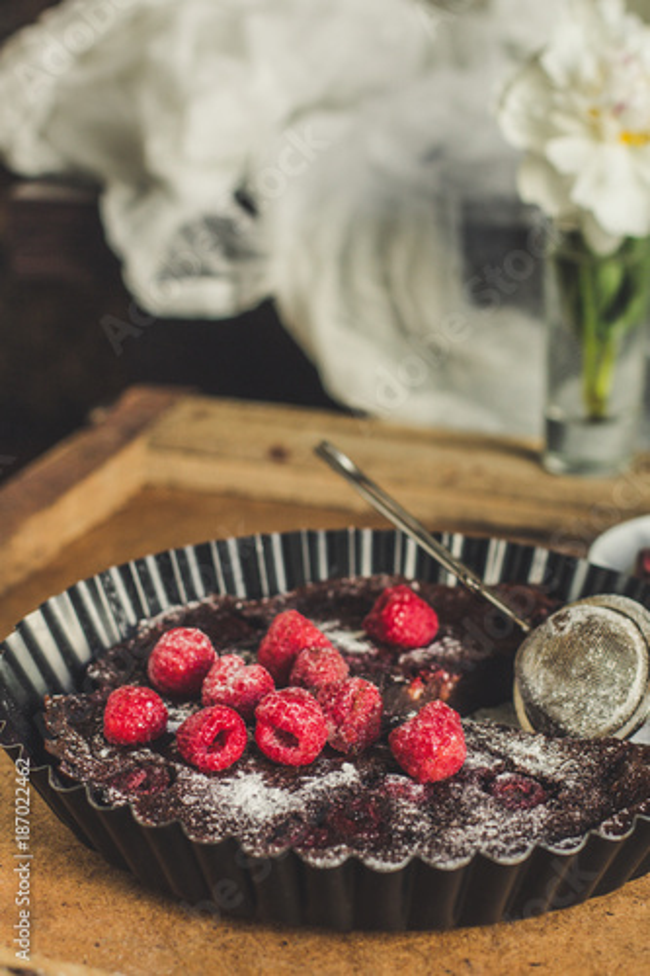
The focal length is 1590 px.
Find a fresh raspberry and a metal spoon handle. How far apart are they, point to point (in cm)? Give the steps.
Fresh raspberry: at (291, 727), depth ≈ 42.0 cm
Metal spoon handle: at (412, 528), depth ≈ 49.9 cm
Gap across the image ≈ 6.2 cm
Depth gap = 49.9 − 42.0 = 7.9 cm
Distance = √(gap across the image² + depth gap²) = √(6.2² + 7.9²) = 10.0 cm
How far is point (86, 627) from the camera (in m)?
0.482
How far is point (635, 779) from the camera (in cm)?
41.0
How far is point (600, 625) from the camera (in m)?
0.445
